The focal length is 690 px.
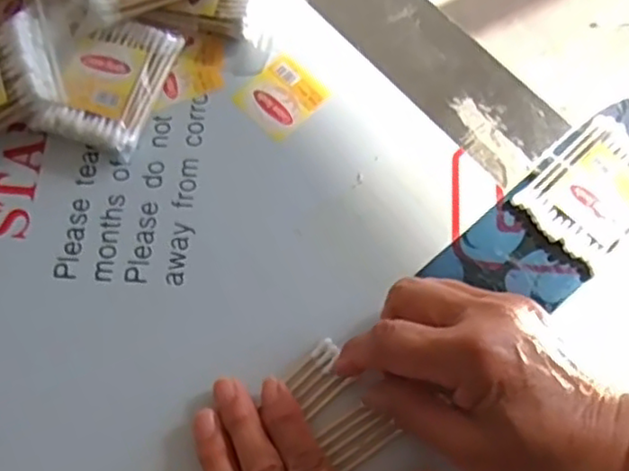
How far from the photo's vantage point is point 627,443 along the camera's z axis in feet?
0.867

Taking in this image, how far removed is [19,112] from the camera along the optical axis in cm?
36.0

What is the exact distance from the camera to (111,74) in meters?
0.375

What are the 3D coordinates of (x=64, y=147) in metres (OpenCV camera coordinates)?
(-0.137, -0.048, 0.379)

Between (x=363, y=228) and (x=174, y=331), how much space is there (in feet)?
0.364

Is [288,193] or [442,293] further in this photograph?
[288,193]

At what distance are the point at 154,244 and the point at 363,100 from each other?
0.460 feet

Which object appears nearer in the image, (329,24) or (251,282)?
(251,282)

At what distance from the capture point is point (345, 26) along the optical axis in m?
0.407

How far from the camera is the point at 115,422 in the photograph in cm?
32.9

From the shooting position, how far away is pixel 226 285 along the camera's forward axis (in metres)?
0.355

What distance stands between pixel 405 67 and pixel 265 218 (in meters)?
0.122

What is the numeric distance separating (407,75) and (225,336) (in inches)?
7.11

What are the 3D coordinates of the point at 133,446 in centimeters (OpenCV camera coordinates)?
(-8.5, 9.9, 32.5)

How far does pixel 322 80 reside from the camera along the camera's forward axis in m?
0.393

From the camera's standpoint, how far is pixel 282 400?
1.048ft

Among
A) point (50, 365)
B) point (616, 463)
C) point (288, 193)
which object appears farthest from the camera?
point (288, 193)

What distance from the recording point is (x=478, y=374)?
0.881 ft

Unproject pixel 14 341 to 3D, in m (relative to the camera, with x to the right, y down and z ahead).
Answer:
(-0.149, 0.052, 0.343)

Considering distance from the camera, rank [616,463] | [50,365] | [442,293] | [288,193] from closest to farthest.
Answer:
[616,463], [442,293], [50,365], [288,193]

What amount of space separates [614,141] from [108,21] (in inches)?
11.07

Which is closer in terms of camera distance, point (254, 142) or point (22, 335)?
point (22, 335)

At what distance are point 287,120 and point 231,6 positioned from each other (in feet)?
0.238
